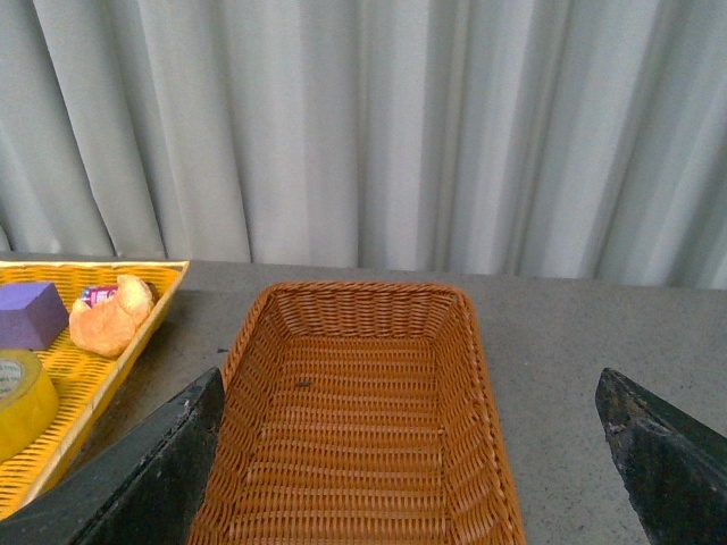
1. How far off is point (361, 382) from whoever took this picture?
47.4 centimeters
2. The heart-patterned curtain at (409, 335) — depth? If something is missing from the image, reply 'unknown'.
unknown
3. Give a pixel on a curtain, and its distance along the optical axis in centimeters. If something is missing from the image, reply 'unknown'.
(364, 126), 62.7 centimeters
4. How long would a straight line from point (545, 234) to point (5, 303) be?
70.7 centimeters
